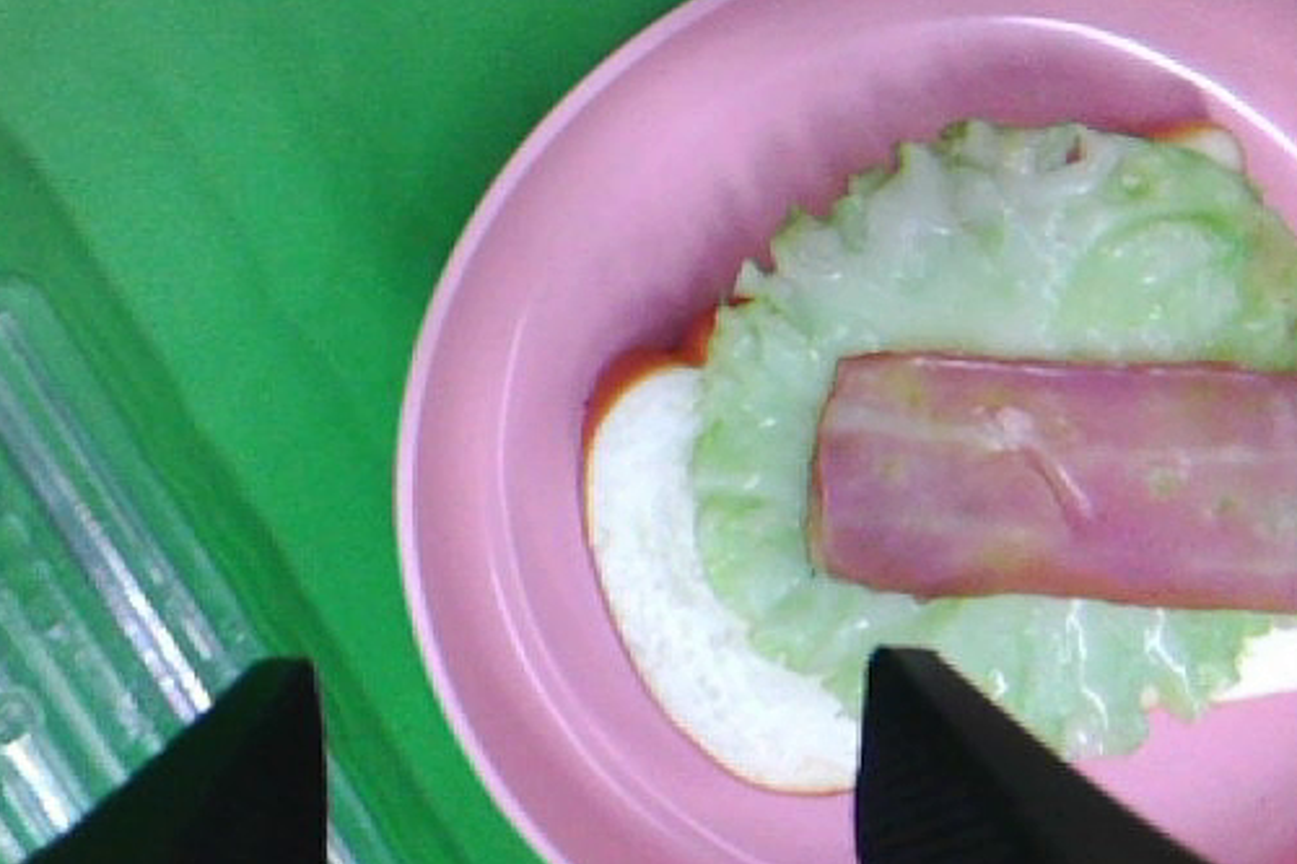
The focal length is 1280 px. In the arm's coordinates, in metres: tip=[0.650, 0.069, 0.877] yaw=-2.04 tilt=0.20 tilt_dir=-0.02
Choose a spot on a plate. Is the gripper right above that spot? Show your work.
Plate: pixel (880, 35)
Going straight down, the gripper lands at: (628, 460)
Error right in the image: about 0.043 m
Error up in the image: about 0.079 m
Image right, in the arm's axes = (cos(yaw), sin(yaw)) = (cos(-2.04), sin(-2.04)) = (-0.452, -0.892)
Image up, in the arm's axes = (-sin(yaw), cos(yaw)) = (0.892, -0.452)
Move = error right * image right + error up * image up = 0.043 * (-0.452, -0.892) + 0.079 * (0.892, -0.452) = (0.051, -0.074) m
New position = tip + move = (0.650, 0.069) + (0.051, -0.074) = (0.701, -0.005) m
Distance to move = sqrt(0.051^2 + (-0.074)^2) = 0.090 m
Lined up (within 0.02 m)? 0.090 >= 0.02, so no
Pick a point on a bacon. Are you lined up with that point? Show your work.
Bacon: pixel (1121, 483)
Going straight down, the gripper lands at: (628, 460)
Error right in the image: about 0.087 m
Error up in the image: about 0.001 m
Image right, in the arm's axes = (cos(yaw), sin(yaw)) = (cos(-2.04), sin(-2.04)) = (-0.452, -0.892)
Image up, in the arm's axes = (-sin(yaw), cos(yaw)) = (0.892, -0.452)
Move = error right * image right + error up * image up = 0.087 * (-0.452, -0.892) + 0.001 * (0.892, -0.452) = (-0.038, -0.078) m
New position = tip + move = (0.650, 0.069) + (-0.038, -0.078) = (0.612, -0.009) m
Distance to move = sqrt((-0.038)^2 + (-0.078)^2) = 0.087 m
Lined up (within 0.02 m)? 0.087 >= 0.02, so no
